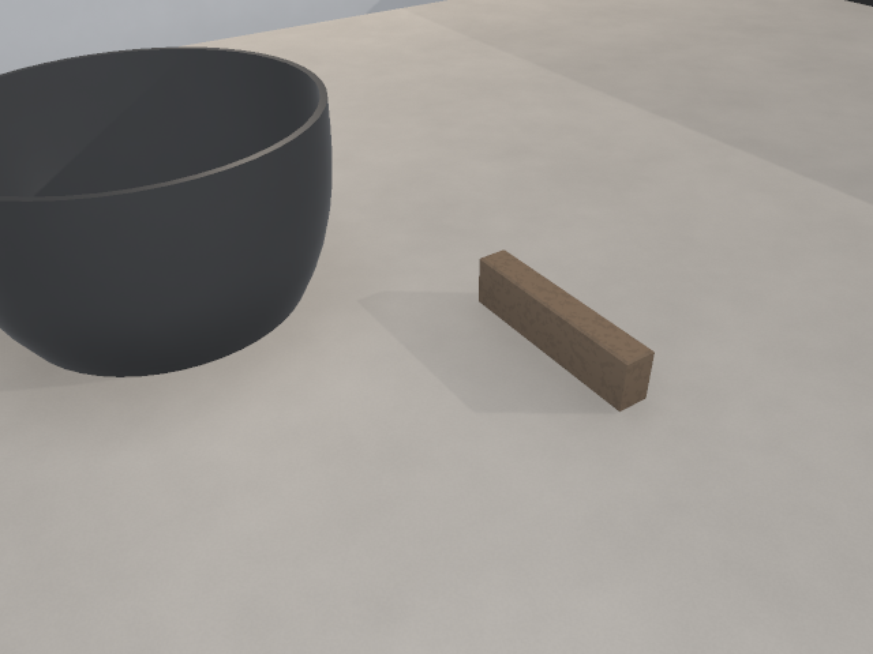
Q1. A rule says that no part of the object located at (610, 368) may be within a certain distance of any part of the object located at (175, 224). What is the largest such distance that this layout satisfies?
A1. 6.2 cm

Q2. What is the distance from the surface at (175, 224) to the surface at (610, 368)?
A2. 14.6 cm

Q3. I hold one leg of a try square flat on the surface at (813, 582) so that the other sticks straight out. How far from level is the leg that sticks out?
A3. 90 deg

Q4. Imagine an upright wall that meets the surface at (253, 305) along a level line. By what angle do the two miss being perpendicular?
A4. 73 deg

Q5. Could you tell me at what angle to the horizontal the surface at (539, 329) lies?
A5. 90 deg

